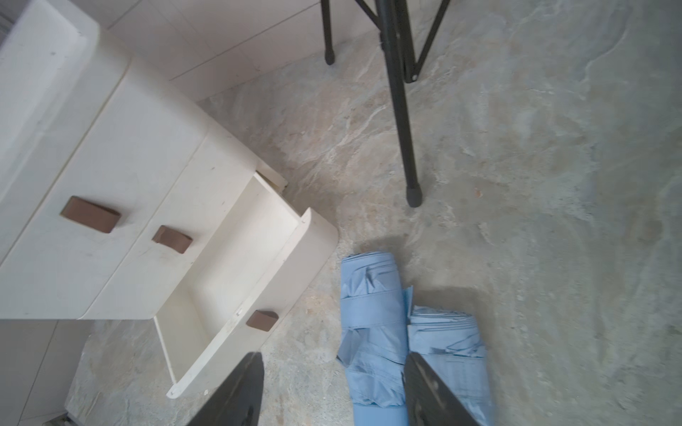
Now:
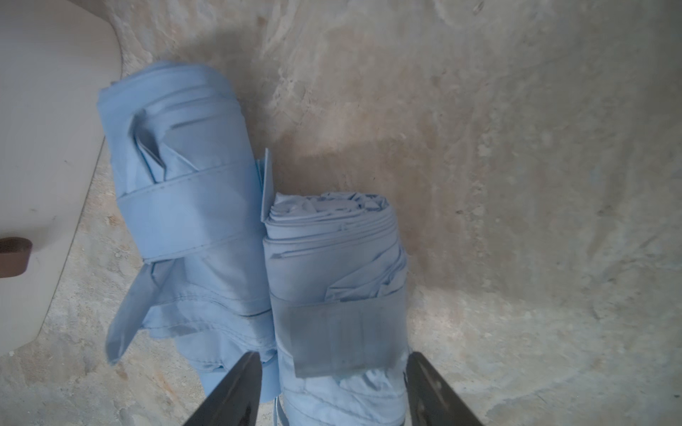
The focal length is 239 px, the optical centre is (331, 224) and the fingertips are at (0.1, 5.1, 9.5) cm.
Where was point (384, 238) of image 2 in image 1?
[472, 329]
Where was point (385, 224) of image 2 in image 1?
[471, 322]
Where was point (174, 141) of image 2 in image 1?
[380, 278]
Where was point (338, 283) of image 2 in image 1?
[451, 346]
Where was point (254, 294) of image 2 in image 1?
[402, 352]
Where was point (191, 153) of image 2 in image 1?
[385, 283]
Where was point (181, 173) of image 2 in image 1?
[379, 290]
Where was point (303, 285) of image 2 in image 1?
[434, 345]
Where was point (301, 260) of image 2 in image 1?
[433, 333]
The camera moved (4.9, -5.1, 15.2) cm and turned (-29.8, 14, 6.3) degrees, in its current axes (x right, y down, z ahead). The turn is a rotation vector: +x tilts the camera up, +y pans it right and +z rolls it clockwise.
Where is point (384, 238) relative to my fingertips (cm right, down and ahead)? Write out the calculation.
In image 1: (472, 329)
Lens distortion: small, but non-square pixels can throw off triangulation
Depth ≈ 9.7 cm
Right of the camera = (x − centre x) × depth / focal length = (384 − 331) × 9.7 / 239 = 2.2 cm
Down from the camera = (y − centre y) × depth / focal length = (238 − 224) × 9.7 / 239 = 0.6 cm
From the fingertips = (right, down, depth) − fingertips = (2.2, 0.6, 9.7) − (0.1, 5.1, 9.5) = (2.1, -4.5, 0.2) cm
Is that point where the fingertips would close? no
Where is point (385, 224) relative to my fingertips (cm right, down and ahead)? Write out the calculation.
In image 1: (471, 322)
Lens distortion: small, but non-square pixels can throw off triangulation
Depth ≈ 9.6 cm
Right of the camera = (x − centre x) × depth / focal length = (385 − 331) × 9.6 / 239 = 2.2 cm
Down from the camera = (y − centre y) × depth / focal length = (224 − 224) × 9.6 / 239 = 0.0 cm
From the fingertips = (right, down, depth) − fingertips = (2.2, 0.0, 9.6) − (0.1, 5.1, 9.5) = (2.1, -5.1, 0.1) cm
Is that point where the fingertips would close? no
